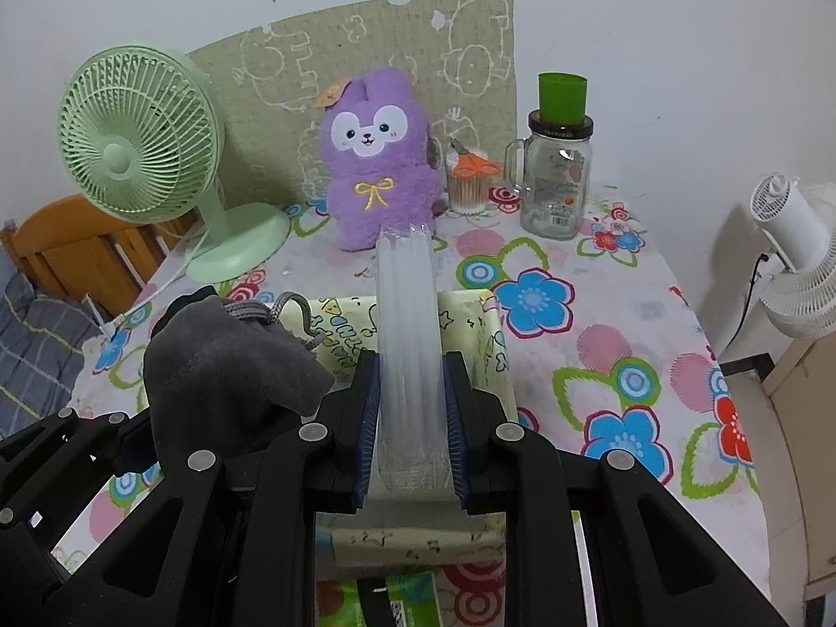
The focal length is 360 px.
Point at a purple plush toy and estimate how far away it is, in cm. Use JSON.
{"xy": [374, 134], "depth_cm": 39.0}
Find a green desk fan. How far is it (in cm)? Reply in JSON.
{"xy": [141, 129], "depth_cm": 25.6}
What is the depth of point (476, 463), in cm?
7.1
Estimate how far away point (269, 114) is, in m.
0.467
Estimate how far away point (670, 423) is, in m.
0.216
